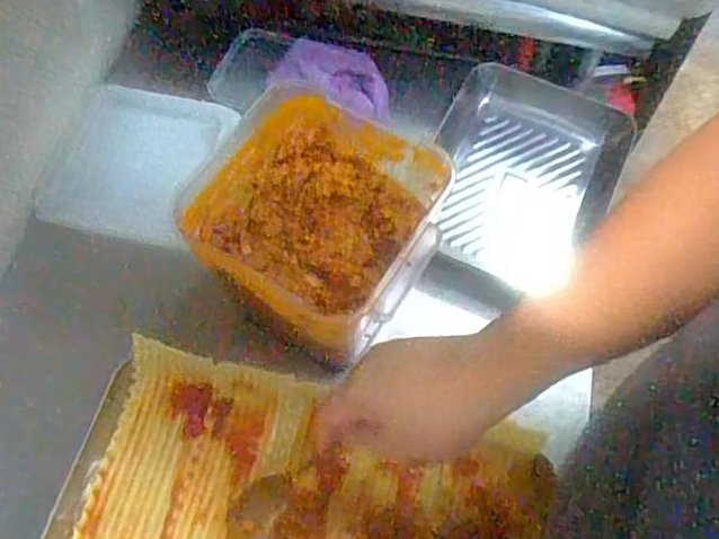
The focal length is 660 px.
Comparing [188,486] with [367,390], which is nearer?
[367,390]

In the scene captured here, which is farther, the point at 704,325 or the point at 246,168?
the point at 246,168

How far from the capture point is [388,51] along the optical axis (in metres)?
0.711

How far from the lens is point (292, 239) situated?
1.831 feet

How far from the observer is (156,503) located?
0.560 m

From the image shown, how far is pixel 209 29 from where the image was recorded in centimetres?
73.7

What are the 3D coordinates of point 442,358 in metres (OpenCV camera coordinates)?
(0.055, 0.059, 0.435)

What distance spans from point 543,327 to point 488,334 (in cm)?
3.8

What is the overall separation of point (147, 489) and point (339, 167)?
1.057 ft

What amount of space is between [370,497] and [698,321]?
30.9 centimetres

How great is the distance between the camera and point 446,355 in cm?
43.7

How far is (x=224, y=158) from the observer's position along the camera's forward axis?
54.7 centimetres

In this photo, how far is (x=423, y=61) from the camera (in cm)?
71.5

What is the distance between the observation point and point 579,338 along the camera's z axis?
393 millimetres

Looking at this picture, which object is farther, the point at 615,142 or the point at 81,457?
the point at 615,142

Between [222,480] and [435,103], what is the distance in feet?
1.486

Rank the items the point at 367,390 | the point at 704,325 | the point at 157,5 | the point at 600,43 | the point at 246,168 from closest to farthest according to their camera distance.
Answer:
the point at 704,325, the point at 367,390, the point at 246,168, the point at 600,43, the point at 157,5

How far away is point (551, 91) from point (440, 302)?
0.275 m

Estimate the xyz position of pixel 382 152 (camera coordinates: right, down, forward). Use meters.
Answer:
(0.019, -0.098, 0.549)

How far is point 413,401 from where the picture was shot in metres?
0.429

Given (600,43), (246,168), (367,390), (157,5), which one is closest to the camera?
(367,390)

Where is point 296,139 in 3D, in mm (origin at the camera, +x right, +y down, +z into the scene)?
(-53, -110, 555)

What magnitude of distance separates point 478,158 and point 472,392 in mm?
366
